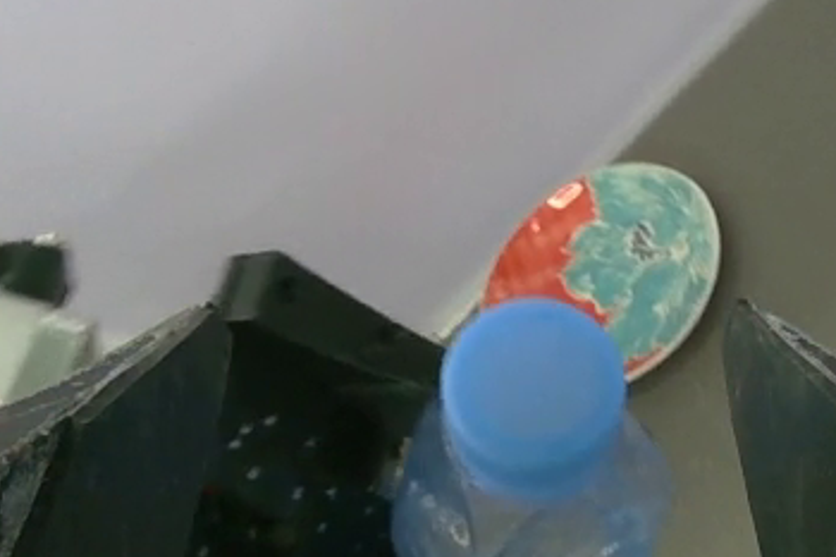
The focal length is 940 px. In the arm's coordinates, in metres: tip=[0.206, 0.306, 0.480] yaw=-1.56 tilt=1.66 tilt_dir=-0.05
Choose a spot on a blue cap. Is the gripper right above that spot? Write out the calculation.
Blue cap: pixel (533, 374)
Spot straight below the gripper: (527, 374)
Offset right in the image ~ 0.000 m
Offset up in the image ~ 0.000 m
Image right, in the arm's axes = (cos(yaw), sin(yaw)) = (cos(-1.56), sin(-1.56)) = (0.011, -1.000)
Image up, in the arm's axes = (-sin(yaw), cos(yaw)) = (1.000, 0.011)
Move = offset right * image right + offset up * image up = 0.000 * (0.011, -1.000) + 0.000 * (1.000, 0.011) = (0.000, 0.000) m
Goal = tip + move = (0.206, 0.306) + (0.000, 0.000) = (0.206, 0.306) m
Distance to move = sqrt(0.000**2 + 0.000**2) = 0.000 m
Lined up (within 0.02 m)? 0.000 < 0.02, so yes
